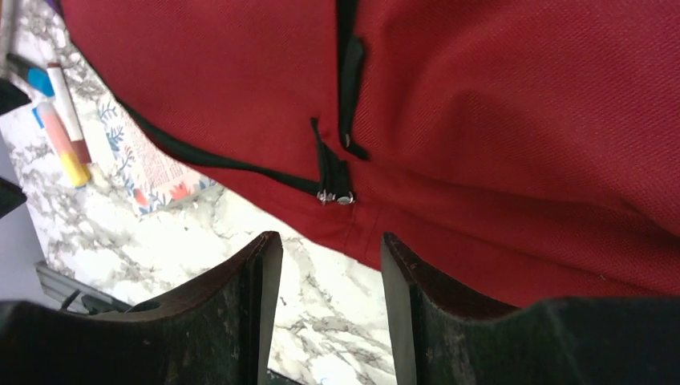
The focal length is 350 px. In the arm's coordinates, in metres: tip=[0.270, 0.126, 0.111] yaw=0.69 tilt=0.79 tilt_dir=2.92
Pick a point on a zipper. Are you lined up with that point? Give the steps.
Zipper: pixel (331, 190)
Going straight down, the gripper lands at: (390, 202)
Offset right in the picture ≈ -0.037 m
Offset up in the picture ≈ 0.004 m
Picture right, in the arm's axes = (cos(yaw), sin(yaw)) = (cos(0.69), sin(0.69)) = (0.771, 0.637)
Picture up, in the arm's axes = (-sin(yaw), cos(yaw)) = (-0.637, 0.771)
Move = offset right · picture right + offset up · picture up = -0.037 · (0.771, 0.637) + 0.004 · (-0.637, 0.771) = (-0.031, -0.020) m
Goal = tip + move = (0.270, 0.126) + (-0.031, -0.020) = (0.239, 0.106) m
Length of the move = √((-0.031)² + (-0.020)²) = 0.037 m
Lined up (within 0.02 m)? 0.037 ≥ 0.02, so no
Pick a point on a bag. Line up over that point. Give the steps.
Bag: pixel (459, 124)
Going straight down, the gripper lands at: (390, 202)
Offset right in the picture ≈ 0.043 m
Offset up in the picture ≈ 0.047 m
Picture right, in the arm's axes = (cos(yaw), sin(yaw)) = (cos(0.69), sin(0.69)) = (0.771, 0.637)
Picture up, in the arm's axes = (-sin(yaw), cos(yaw)) = (-0.637, 0.771)
Move = offset right · picture right + offset up · picture up = 0.043 · (0.771, 0.637) + 0.047 · (-0.637, 0.771) = (0.003, 0.064) m
Goal = tip + move = (0.270, 0.126) + (0.003, 0.064) = (0.273, 0.190) m
Length of the move = √(0.003² + 0.064²) = 0.064 m
Lined up already (within 0.02 m)? 0.064 ≥ 0.02, so no
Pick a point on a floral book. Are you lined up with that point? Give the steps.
Floral book: pixel (161, 180)
Going straight down, the gripper lands at: (390, 202)
Offset right in the picture ≈ -0.235 m
Offset up in the picture ≈ -0.016 m (as if seen from straight overhead; perspective puts the point's pixel above the landing spot)
Picture right, in the arm's axes = (cos(yaw), sin(yaw)) = (cos(0.69), sin(0.69)) = (0.771, 0.637)
Picture up, in the arm's axes = (-sin(yaw), cos(yaw)) = (-0.637, 0.771)
Move = offset right · picture right + offset up · picture up = -0.235 · (0.771, 0.637) + (-0.016) · (-0.637, 0.771) = (-0.171, -0.162) m
Goal = tip + move = (0.270, 0.126) + (-0.171, -0.162) = (0.099, -0.036) m
Length of the move = √((-0.171)² + (-0.162)²) = 0.236 m
Lined up (within 0.02 m)? 0.236 ≥ 0.02, so no
